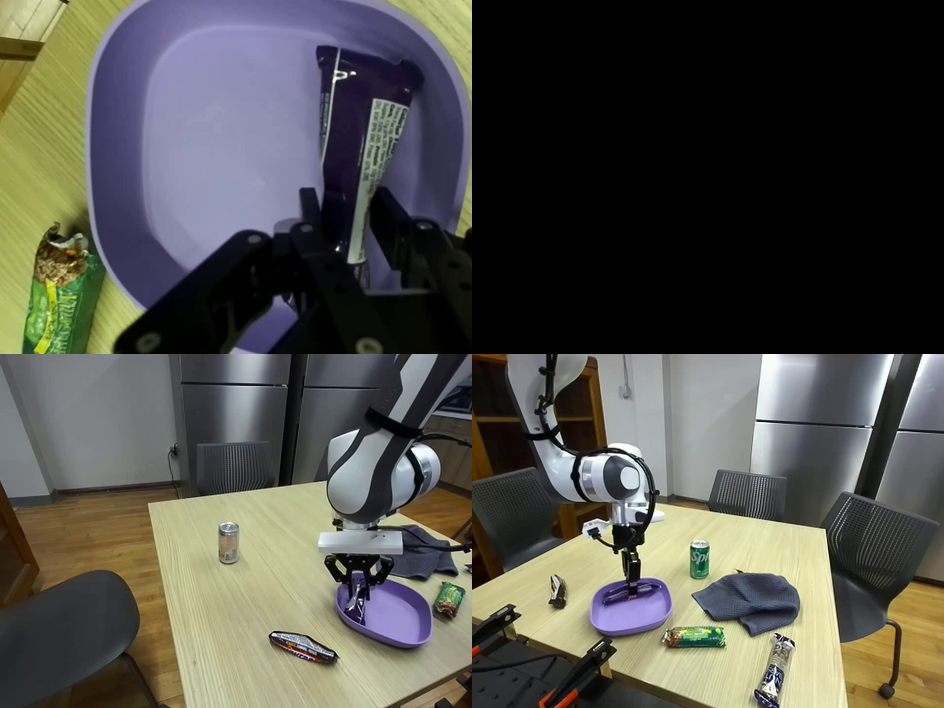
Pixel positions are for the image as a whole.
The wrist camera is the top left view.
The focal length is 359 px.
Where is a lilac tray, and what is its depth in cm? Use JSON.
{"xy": [207, 123], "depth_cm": 20.2}
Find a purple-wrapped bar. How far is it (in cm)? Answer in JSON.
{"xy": [349, 123], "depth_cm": 13.9}
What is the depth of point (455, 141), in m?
0.147
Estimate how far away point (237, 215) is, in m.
0.211
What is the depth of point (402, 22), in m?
0.138
